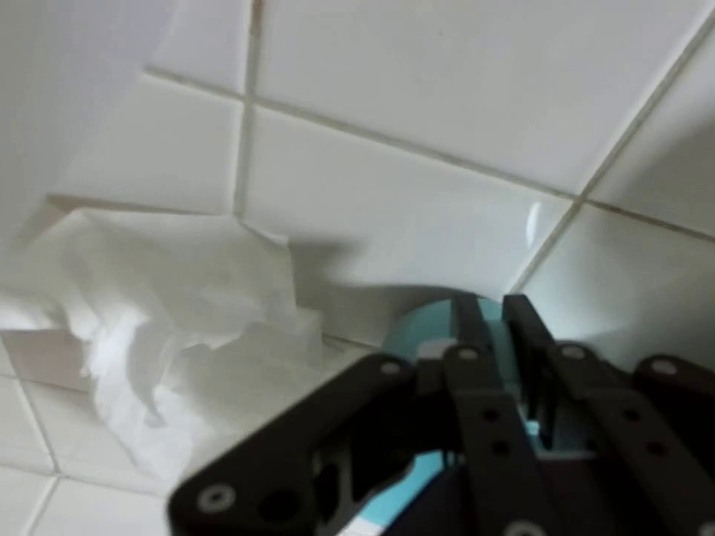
Q: Quick one: depth of the cup at (x=417, y=324)? No need to be exact. Say it as you would aloud.
A: One hundred ninety-seven millimetres.
Q: Camera-to-spot at pixel (x=304, y=290) range? No need to be exact. Say it as you would aloud.
A: Two hundred thirty millimetres.
Q: Range to the spot at pixel (x=262, y=354)? No need to be exact. Say it as you would aloud.
A: Two hundred thirty-five millimetres.
Q: Depth comparison between the spot at pixel (x=491, y=488) and the spot at pixel (x=595, y=318): which is farther?
A: The spot at pixel (x=595, y=318).
Q: Which lies at the greater depth: the spot at pixel (x=310, y=286) or the spot at pixel (x=367, y=41)?
A: The spot at pixel (x=310, y=286).
